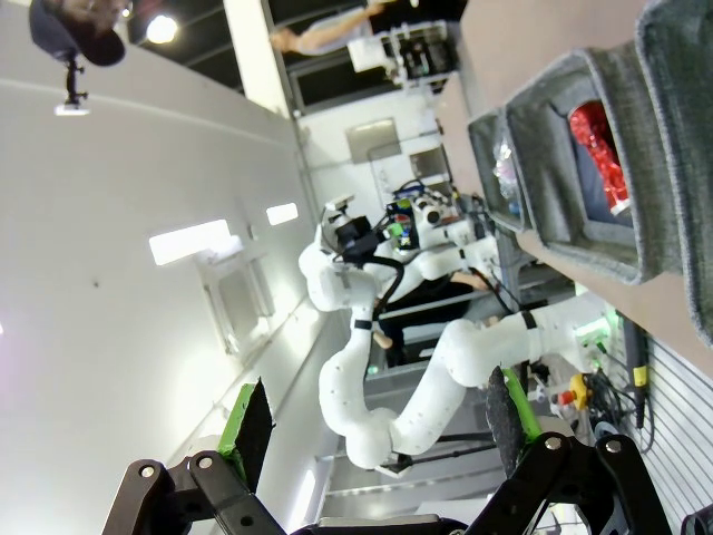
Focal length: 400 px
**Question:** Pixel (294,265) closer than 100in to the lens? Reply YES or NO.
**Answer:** NO

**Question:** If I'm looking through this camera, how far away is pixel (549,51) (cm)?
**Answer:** About 47.2cm.

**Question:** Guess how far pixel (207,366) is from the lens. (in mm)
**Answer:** Looks like 2662mm.

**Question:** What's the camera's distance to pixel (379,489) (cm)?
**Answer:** It's about 349.1cm away.

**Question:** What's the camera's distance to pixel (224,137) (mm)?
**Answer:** 3769mm or so.

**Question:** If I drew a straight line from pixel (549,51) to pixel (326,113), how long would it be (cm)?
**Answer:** 650.0cm

